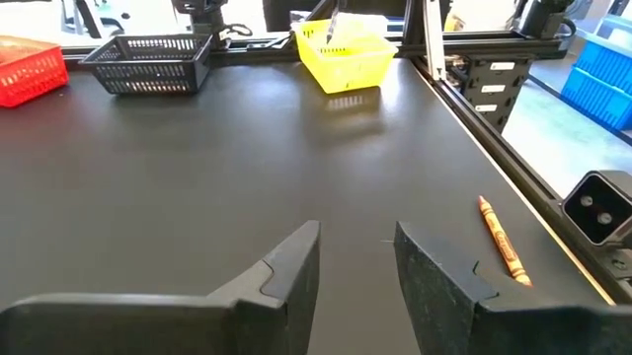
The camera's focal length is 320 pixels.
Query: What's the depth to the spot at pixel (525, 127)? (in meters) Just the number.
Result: 1.994
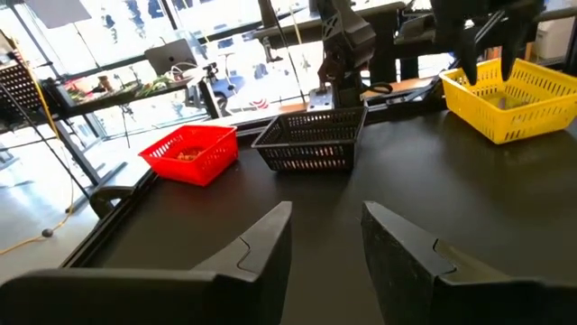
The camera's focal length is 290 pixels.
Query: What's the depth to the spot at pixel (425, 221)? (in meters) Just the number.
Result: 0.300
